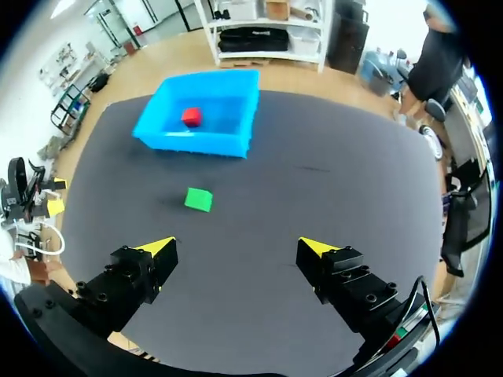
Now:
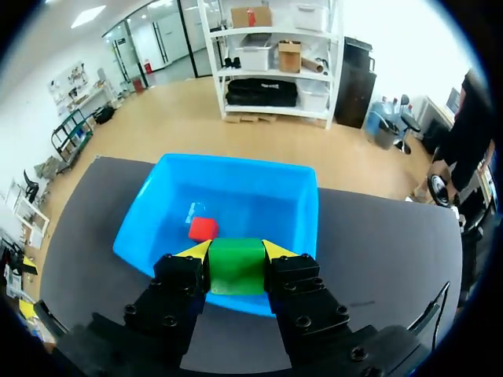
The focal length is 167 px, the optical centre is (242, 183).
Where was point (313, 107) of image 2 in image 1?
[304, 52]
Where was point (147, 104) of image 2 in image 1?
[141, 62]
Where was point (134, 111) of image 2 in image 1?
[128, 71]
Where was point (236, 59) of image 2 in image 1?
[225, 11]
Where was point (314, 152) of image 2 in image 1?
[305, 91]
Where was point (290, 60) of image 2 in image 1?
[278, 9]
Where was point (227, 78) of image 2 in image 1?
[218, 29]
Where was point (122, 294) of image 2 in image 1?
[133, 183]
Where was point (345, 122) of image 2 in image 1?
[338, 68]
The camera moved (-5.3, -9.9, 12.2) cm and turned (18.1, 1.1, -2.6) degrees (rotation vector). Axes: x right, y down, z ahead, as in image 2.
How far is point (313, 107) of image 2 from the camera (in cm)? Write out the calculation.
Match in image 1: (304, 52)
Lens distortion: too large to triangulate
Depth ≈ 137.3 cm
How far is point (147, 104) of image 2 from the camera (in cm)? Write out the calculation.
Match in image 1: (141, 62)
Lens distortion: too large to triangulate
Depth ≈ 243.7 cm
